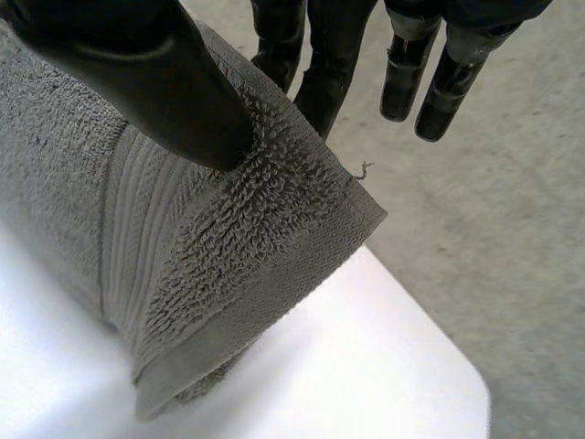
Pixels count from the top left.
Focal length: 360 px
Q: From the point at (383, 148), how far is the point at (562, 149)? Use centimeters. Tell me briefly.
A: Straight line: 28.4 centimetres.
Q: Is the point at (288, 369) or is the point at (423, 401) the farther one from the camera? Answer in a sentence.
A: The point at (423, 401) is more distant.
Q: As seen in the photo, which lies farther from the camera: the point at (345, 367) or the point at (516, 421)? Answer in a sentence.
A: It would be the point at (516, 421).
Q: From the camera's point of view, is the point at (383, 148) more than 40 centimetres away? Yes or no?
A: Yes.
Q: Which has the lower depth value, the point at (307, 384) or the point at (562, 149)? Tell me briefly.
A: Closer: the point at (307, 384)
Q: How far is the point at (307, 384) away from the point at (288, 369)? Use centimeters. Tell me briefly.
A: ~3.0 centimetres
